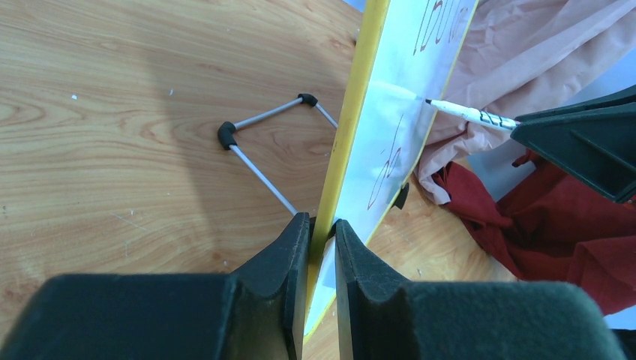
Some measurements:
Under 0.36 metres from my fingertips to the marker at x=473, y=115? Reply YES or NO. YES.
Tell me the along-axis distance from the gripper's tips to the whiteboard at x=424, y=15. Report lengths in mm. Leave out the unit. 66
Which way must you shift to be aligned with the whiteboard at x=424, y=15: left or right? right
